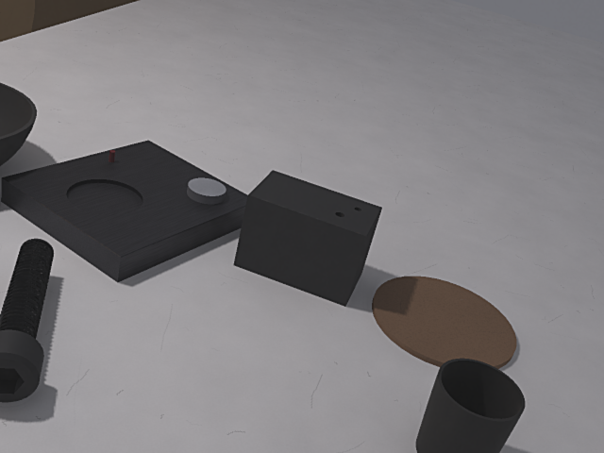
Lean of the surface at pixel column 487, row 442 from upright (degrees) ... 3
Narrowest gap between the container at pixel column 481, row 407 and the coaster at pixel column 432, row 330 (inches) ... 2.0
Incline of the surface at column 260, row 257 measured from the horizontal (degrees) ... 90
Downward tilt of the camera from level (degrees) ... 28
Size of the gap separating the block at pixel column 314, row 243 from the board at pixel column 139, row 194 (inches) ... 0.6
